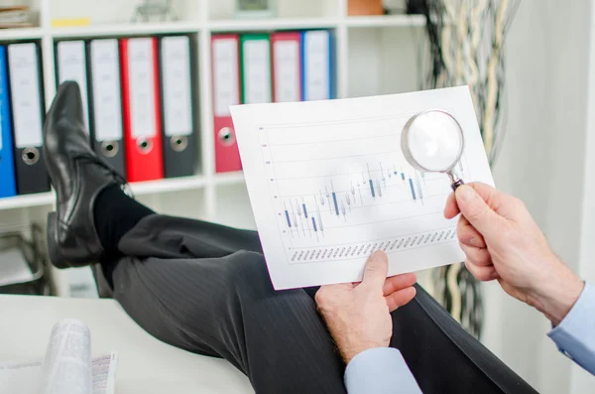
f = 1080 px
Report the depth value at the spot at (582, 128). (in m)
1.94 m
Which object lies further away from the lens, the magnifying glass at (433, 144) or the black leather shoe?
The black leather shoe
If you measured straight from the magnifying glass at (433, 144) to the printed document on desk at (350, 186) with a ruler, what would you get (m)?
0.13 m
please estimate depth for the black binder at (28, 116)
(in m)
1.98 m
Which is the far one, the spot at (526, 18) or the printed document on desk at (350, 186)?
The spot at (526, 18)
Checking: how far is the black binder at (28, 116) from the black leather shoe at (73, 181) (m)?
0.24 m
